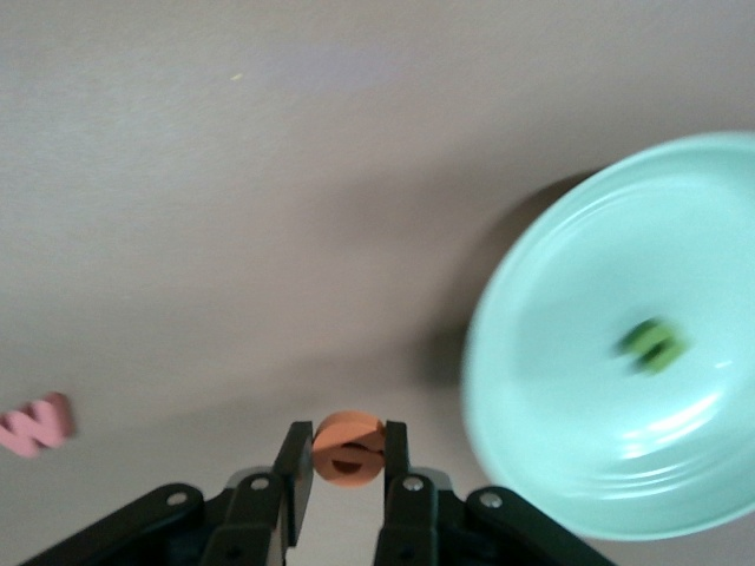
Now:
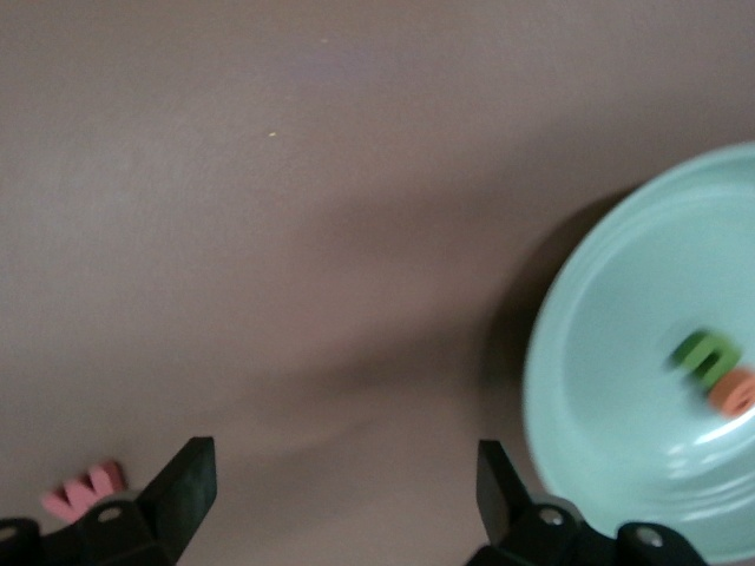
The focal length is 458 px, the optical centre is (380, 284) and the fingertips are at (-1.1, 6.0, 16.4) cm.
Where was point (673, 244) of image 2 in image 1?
[635, 229]
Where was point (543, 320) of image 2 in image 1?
[492, 293]
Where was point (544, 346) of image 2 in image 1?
[493, 320]
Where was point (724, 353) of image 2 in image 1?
[674, 343]
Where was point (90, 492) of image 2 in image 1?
[34, 422]
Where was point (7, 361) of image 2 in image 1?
out of view
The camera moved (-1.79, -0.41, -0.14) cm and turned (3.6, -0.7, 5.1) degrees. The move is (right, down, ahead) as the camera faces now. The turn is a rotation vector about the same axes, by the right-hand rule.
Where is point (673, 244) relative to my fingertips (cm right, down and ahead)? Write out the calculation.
In image 1: (635, 229)
Lens distortion: small
Corrected for the turn = (635, 229) rotated by (-3.6, 0.7, -5.1) degrees = (636, 235)
Shift in x = 636 − 673 = -37 px
Pixels from centre = 636 − 380 = 256 px
Depth = (focal length × move right − pixels from centre × move ahead) / shift = (458 × (-1.79) − 256 × (-0.14)) / (-37) = (-819.82 − (-35.84)) / (-37) = -783.98 / (-37) = 21.2 cm
Right of the camera = (x − centre x) × depth / focal length = (673 − 380) × 21.2 / 458 = 13.6 cm
Down from the camera = (y − centre y) × depth / focal length = (244 − 284) × 21.2 / 458 = -1.9 cm
Offset = (right, down, depth) − fingertips = (13.6, -1.9, 21.2) − (-1.1, 6.0, 16.4) = (14.7, -7.9, 4.8) cm
If I closed now, would that point be between the fingertips? no
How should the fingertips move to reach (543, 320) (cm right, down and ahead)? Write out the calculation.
In image 1: (492, 293)
Lens distortion: small
Corrected for the turn = (492, 293) rotated by (-3.6, 0.7, -5.1) degrees = (500, 312)
Shift in x = 500 − 543 = -43 px
Pixels from centre = 500 − 380 = 120 px
Depth = (focal length × move right − pixels from centre × move ahead) / shift = (458 × (-1.79) − 120 × (-0.14)) / (-43) = (-819.82 − (-16.8)) / (-43) = -803.02 / (-43) = 18.7 cm
Right of the camera = (x − centre x) × depth / focal length = (543 − 380) × 18.7 / 458 = 6.7 cm
Down from the camera = (y − centre y) × depth / focal length = (320 − 284) × 18.7 / 458 = 1.5 cm
Offset = (right, down, depth) − fingertips = (6.7, 1.5, 18.7) − (-1.1, 6.0, 16.4) = (7.8, -4.5, 2.3) cm
If I closed now, would that point be between the fingertips? no
